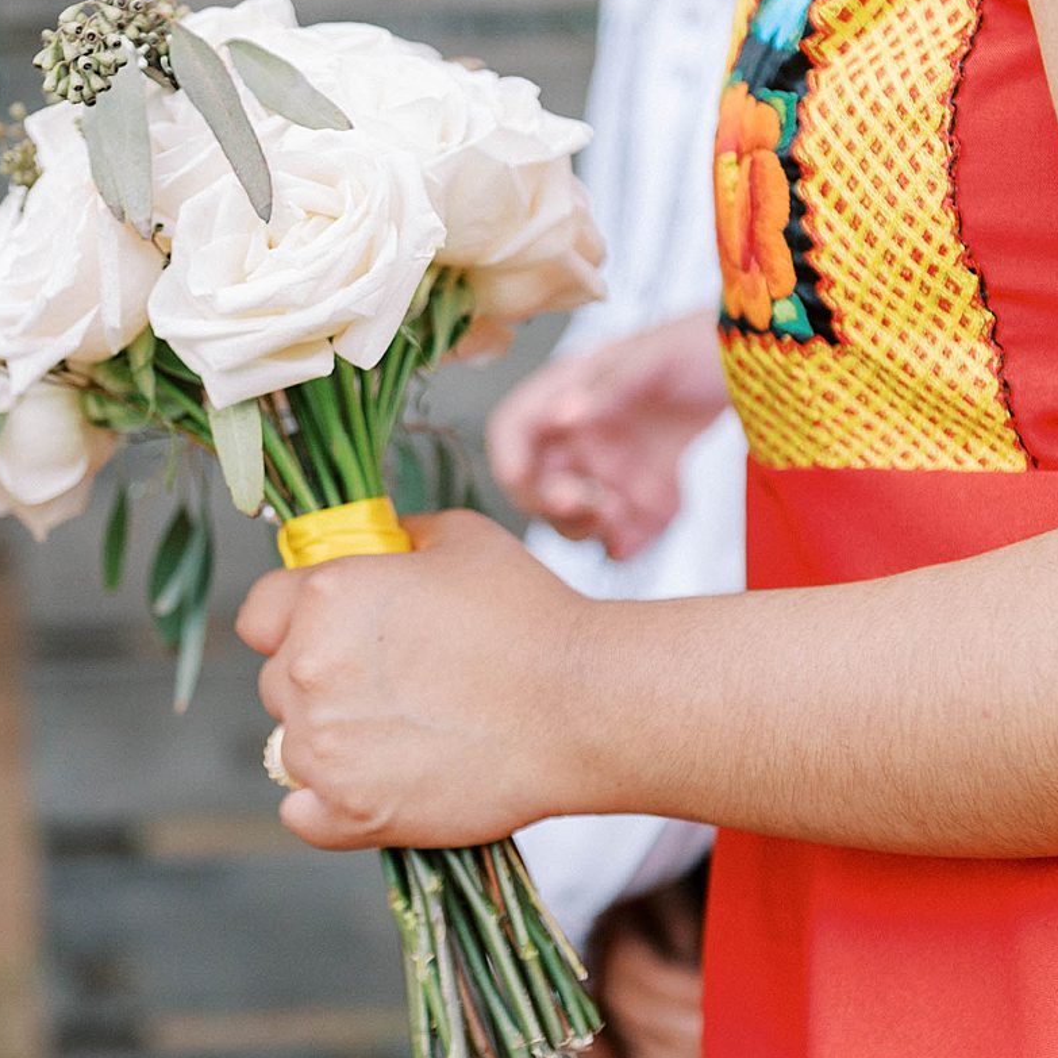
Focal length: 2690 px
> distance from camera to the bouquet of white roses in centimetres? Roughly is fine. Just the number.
77
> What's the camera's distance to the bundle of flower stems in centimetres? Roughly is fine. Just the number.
84
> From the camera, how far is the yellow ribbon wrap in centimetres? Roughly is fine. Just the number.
84
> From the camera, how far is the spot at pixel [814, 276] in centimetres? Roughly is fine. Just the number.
79
